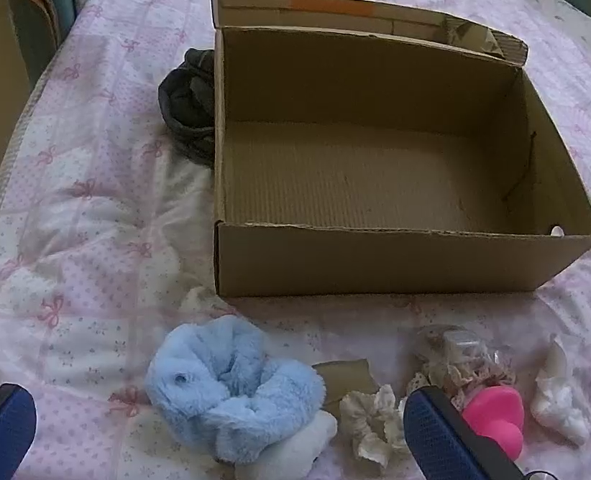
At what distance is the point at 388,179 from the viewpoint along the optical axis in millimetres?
394

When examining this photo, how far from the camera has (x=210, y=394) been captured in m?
0.211

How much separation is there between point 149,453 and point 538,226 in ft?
1.158

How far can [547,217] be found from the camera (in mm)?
343

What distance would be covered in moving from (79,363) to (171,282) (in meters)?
0.085

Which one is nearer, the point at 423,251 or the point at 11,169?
the point at 423,251

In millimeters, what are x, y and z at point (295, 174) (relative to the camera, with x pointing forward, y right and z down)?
(380, 0, -56)

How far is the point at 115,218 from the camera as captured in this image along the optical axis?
345mm

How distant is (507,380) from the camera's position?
27.3 cm

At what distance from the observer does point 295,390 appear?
218mm

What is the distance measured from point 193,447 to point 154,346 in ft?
0.276

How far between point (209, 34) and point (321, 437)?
57.4 centimetres

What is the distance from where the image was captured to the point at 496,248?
0.883ft

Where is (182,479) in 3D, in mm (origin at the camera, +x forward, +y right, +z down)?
(202, -55, 126)

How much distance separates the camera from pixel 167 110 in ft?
1.326

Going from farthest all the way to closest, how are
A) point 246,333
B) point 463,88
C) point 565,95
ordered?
point 565,95 > point 463,88 > point 246,333

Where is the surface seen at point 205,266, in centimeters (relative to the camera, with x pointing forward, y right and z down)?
(32.2, -6.6, 1.9)

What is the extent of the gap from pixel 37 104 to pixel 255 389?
0.422 metres

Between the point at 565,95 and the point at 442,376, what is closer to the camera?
the point at 442,376

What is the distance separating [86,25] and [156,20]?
10.6cm

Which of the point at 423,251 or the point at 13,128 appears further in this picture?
the point at 13,128

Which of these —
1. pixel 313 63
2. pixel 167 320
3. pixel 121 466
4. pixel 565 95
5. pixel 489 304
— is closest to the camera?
pixel 121 466

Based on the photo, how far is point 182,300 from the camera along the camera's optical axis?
0.293m
